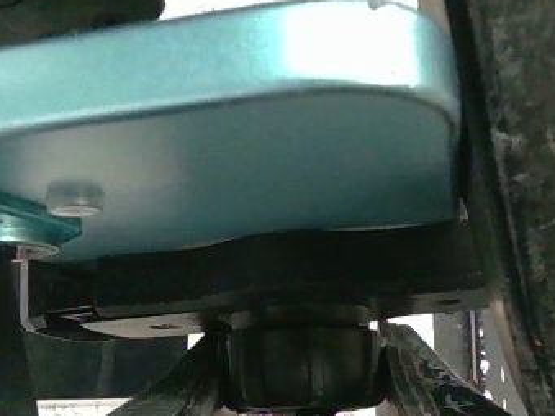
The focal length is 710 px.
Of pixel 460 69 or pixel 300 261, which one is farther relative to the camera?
pixel 300 261

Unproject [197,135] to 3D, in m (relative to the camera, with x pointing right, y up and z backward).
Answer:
(-0.007, 0.007, -0.067)

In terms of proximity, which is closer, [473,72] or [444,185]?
[473,72]

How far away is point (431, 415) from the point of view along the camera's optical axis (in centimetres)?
8.8

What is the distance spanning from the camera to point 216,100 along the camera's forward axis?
6.1cm

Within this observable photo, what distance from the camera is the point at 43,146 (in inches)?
2.65

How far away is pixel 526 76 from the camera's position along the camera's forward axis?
63mm

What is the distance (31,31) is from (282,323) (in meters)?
0.06

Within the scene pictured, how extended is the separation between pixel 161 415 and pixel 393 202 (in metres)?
0.04

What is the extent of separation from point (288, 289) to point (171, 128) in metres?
0.04

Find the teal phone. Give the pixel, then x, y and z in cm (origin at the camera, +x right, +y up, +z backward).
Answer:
(125, 130), at (-1.4, 0.7, -6.5)

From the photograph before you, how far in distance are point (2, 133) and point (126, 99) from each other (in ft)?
0.04

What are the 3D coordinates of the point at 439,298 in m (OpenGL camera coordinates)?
(0.025, -0.014, -0.107)

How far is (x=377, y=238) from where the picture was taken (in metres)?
0.10

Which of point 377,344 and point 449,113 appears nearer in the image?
point 449,113

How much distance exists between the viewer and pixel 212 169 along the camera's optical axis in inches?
2.97

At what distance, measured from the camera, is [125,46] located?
6.4 cm

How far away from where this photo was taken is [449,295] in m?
0.11
